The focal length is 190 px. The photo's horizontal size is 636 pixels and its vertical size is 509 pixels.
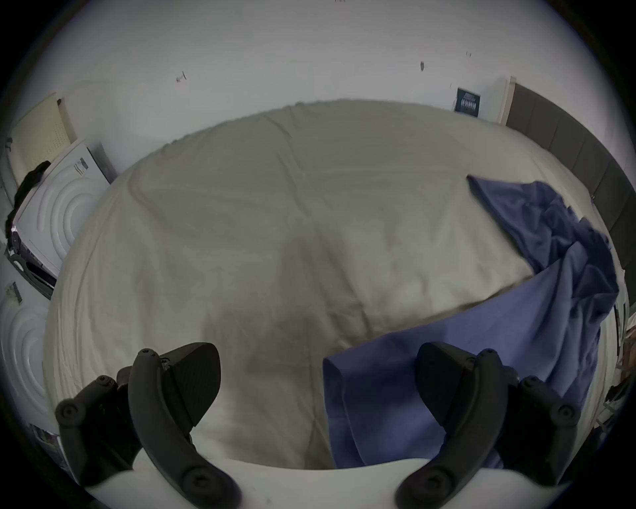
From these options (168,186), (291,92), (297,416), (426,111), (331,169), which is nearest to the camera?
(297,416)

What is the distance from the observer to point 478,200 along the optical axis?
14.5 cm

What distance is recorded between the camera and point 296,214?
5.86 inches

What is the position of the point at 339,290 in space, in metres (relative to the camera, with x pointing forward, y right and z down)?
(0.109, 0.013, 0.021)

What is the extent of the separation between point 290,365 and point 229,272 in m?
0.075

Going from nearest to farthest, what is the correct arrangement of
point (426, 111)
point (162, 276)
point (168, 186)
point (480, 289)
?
point (480, 289), point (162, 276), point (168, 186), point (426, 111)

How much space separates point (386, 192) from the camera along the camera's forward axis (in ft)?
0.514

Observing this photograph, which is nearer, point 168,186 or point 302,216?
point 302,216

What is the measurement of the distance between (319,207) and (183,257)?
0.125 m

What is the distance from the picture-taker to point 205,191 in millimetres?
193

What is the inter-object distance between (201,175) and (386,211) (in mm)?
254

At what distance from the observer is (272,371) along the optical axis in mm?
85

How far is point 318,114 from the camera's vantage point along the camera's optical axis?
373 millimetres

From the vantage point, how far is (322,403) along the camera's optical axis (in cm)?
7.6

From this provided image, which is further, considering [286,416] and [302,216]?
[302,216]

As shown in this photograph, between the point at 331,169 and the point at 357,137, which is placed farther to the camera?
the point at 357,137

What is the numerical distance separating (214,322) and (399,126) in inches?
16.22

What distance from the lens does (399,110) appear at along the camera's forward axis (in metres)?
0.397

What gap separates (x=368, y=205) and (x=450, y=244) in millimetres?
72

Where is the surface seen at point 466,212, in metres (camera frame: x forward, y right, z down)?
(0.136, 0.138, -0.039)

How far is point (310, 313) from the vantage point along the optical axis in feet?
0.336

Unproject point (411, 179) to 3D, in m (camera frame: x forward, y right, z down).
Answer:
(0.168, 0.097, -0.078)
